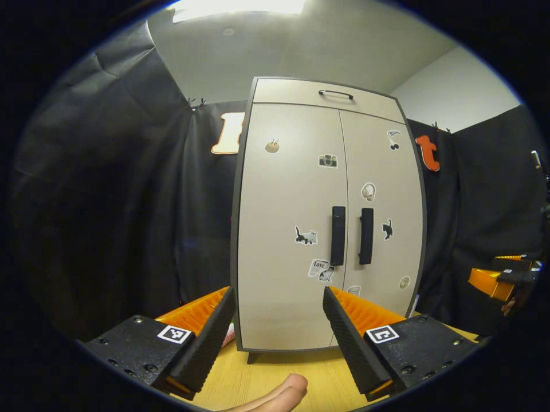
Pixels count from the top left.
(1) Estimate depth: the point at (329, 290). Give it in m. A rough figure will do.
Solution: 0.13 metres
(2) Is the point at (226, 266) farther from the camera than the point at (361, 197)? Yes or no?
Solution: yes
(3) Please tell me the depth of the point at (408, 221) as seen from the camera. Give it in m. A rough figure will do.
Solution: 0.40 metres
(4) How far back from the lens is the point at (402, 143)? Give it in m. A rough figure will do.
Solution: 0.43 metres
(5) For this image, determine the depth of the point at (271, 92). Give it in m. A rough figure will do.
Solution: 0.45 metres
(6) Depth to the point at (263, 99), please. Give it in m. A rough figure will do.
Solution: 0.44 metres
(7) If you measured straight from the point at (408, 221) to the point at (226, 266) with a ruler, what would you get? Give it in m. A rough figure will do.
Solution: 0.77 metres
